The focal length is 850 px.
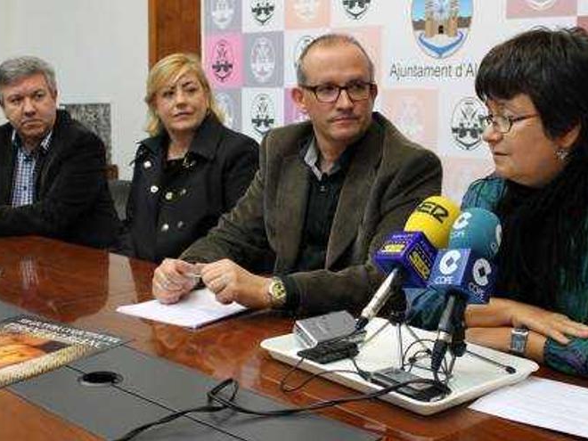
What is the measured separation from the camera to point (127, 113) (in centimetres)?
531

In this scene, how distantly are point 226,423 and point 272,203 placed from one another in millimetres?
1160

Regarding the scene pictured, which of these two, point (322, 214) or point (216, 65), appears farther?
point (216, 65)

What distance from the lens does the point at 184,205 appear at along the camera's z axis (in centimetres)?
288

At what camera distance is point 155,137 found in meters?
3.07

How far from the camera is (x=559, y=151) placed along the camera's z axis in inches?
64.0

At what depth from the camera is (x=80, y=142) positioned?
3183 mm

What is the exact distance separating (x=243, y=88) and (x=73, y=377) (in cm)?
249

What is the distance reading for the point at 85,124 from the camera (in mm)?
5340

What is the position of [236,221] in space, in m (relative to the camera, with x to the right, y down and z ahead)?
(-0.17, 0.00, 2.44)

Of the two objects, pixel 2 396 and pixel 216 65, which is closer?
pixel 2 396

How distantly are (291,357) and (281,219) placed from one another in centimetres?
86

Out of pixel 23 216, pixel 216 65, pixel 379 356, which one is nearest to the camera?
pixel 379 356

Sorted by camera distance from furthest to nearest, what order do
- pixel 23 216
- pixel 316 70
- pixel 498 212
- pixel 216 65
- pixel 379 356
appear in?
pixel 216 65 > pixel 23 216 > pixel 316 70 > pixel 498 212 > pixel 379 356

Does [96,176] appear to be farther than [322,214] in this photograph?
Yes

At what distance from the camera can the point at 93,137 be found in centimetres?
322

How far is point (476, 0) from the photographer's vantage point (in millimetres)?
2849

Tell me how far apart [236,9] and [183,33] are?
2.24ft

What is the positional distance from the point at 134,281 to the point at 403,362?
3.21 ft

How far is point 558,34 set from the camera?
160cm

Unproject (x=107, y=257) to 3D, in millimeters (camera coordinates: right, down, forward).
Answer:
(-552, 111, 2518)

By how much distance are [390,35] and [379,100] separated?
241 millimetres

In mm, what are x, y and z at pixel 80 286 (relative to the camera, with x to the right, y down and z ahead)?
(-535, 165, 2133)
